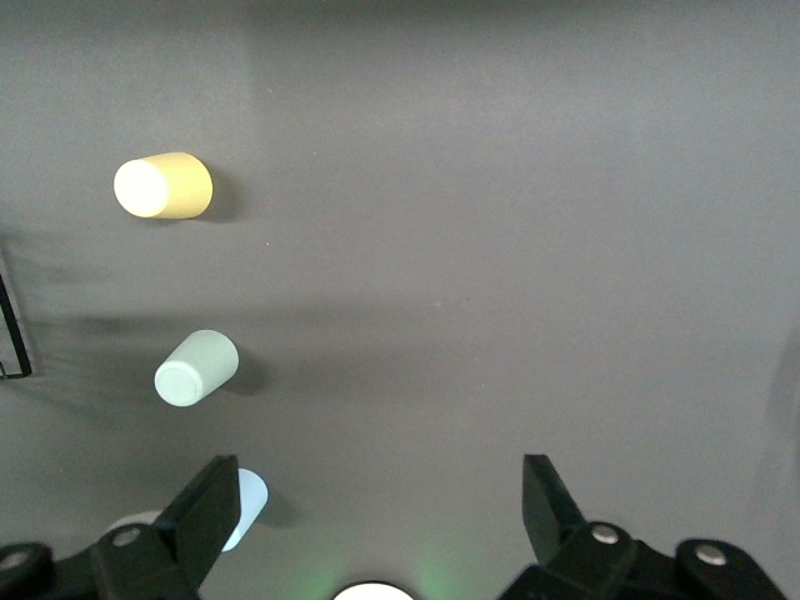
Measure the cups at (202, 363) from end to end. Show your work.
Real size ≈ 10.4 cm
Edges: (166, 400), (228, 338)
Apparent size = √((228 - 166)² + (400 - 338)²) = 88 px
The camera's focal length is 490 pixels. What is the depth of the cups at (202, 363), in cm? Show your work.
Depth = focal length × real size / apparent size = 490 × 10.4 / 88 = 57.9 cm
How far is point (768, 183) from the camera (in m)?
0.535
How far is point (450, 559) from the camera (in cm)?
69.5
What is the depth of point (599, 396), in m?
0.615
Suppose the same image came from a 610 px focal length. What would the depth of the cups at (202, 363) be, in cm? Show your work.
Depth = focal length × real size / apparent size = 610 × 10.4 / 88 = 72.1 cm
